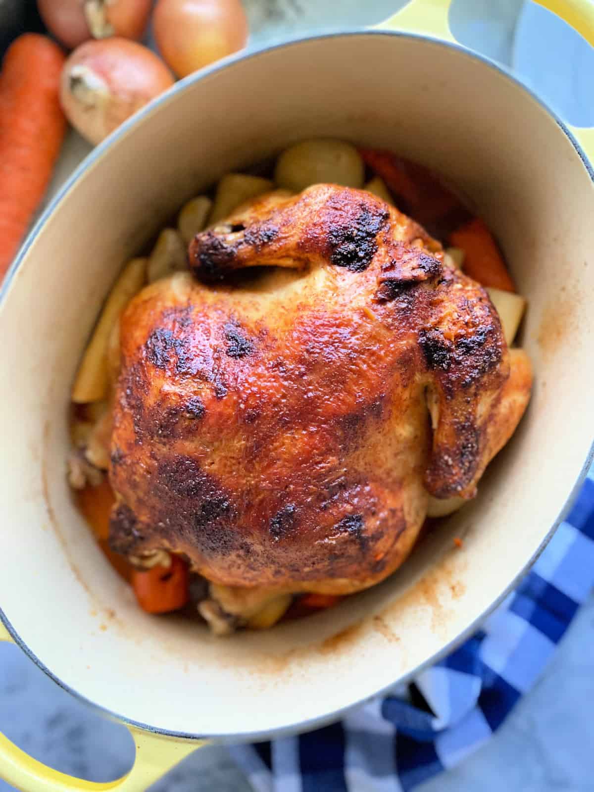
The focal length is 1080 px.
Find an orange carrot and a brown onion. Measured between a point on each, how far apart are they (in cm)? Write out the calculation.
Orange carrot: at (417, 191), depth ~ 65.8 cm
Brown onion: at (109, 85), depth ~ 63.5 cm
Gap in the image plane ~ 19.1 cm
Depth gap = 65.8 - 63.5 = 2.3 cm
Total distance = sqrt(gap in the image plane**2 + depth gap**2) = sqrt(19.1**2 + 2.3**2) = 19.2 cm
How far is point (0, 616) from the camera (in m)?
0.55
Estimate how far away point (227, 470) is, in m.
0.55
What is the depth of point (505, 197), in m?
0.63
